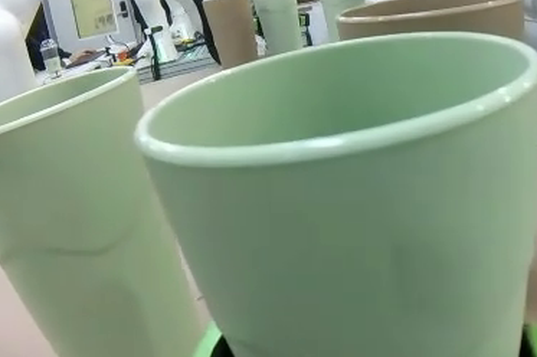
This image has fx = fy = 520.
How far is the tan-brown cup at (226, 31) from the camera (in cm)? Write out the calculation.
Real size ≈ 7.3 cm
Edges: (213, 35), (252, 25)
Size in the image = √((252 − 213)² + (35 − 25)²) = 40 px
Distance = focal length × real size / size in the image = 520 × 7.3 / 40 = 94.9 cm
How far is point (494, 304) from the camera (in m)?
0.086
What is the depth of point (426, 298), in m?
0.078
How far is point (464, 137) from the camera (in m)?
0.068
